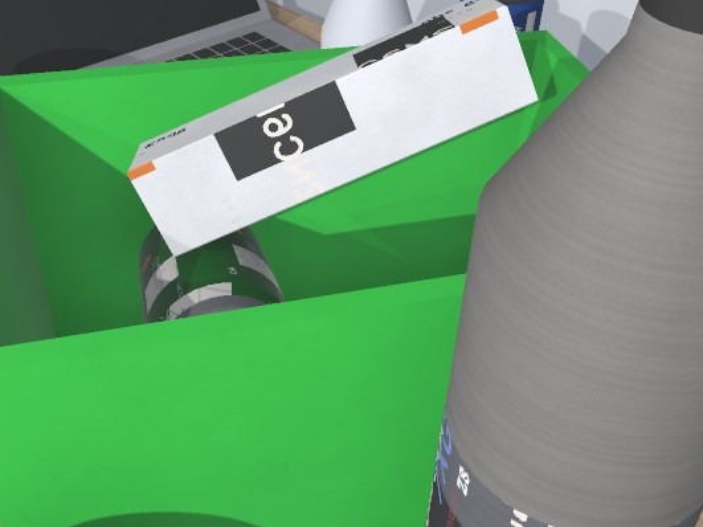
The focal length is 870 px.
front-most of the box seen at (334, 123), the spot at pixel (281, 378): the spot at pixel (281, 378)
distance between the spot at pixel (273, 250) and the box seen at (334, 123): 14.9 cm
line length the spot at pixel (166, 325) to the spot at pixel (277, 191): 12.1 cm
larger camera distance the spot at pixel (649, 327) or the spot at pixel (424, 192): the spot at pixel (424, 192)
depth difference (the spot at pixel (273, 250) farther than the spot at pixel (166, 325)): 22.8 cm
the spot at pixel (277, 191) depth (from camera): 39.5 cm
